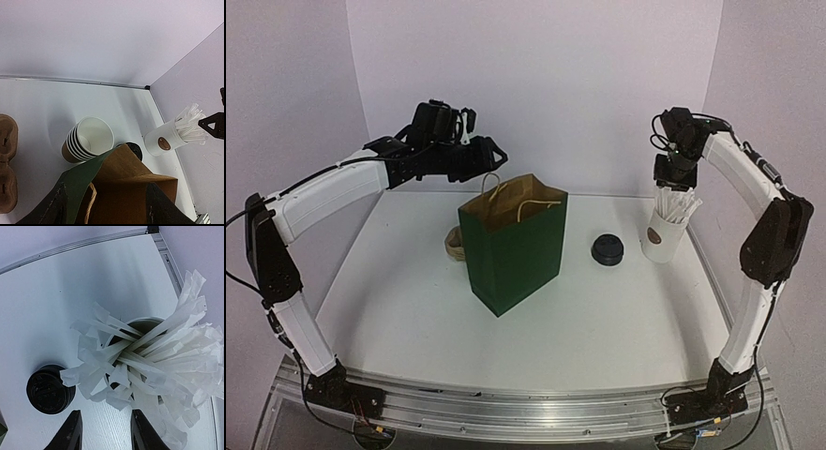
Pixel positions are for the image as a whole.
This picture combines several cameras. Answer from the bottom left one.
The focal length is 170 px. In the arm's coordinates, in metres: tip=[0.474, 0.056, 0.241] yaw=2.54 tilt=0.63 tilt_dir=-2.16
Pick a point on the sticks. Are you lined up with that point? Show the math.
Sticks: pixel (161, 360)
Spot straight below the gripper: (108, 377)
Offset right in the picture ≈ 0.051 m
Offset up in the picture ≈ 0.034 m
Picture right, in the arm's axes = (cos(yaw), sin(yaw)) = (cos(2.54), sin(2.54)) = (-0.824, 0.566)
Picture up, in the arm's axes = (-sin(yaw), cos(yaw)) = (-0.566, -0.824)
Move = offset right × picture right + offset up × picture up = 0.051 × (-0.824, 0.566) + 0.034 × (-0.566, -0.824) = (-0.061, 0.001) m
Goal = tip + move = (0.474, 0.056) + (-0.061, 0.001) = (0.413, 0.057) m
Distance to move = √((-0.061)² + 0.001²) = 0.061 m
Lined up (within 0.02 m)? 0.061 ≥ 0.02, so no
